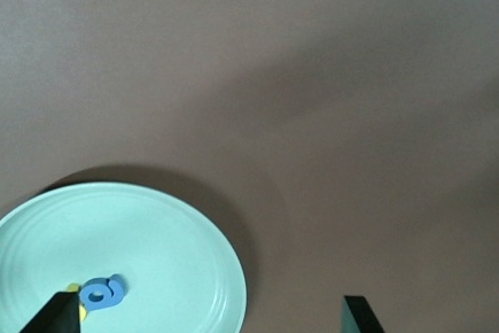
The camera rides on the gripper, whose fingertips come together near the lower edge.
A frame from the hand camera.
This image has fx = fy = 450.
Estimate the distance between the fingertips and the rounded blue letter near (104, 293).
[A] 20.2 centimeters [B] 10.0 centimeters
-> A
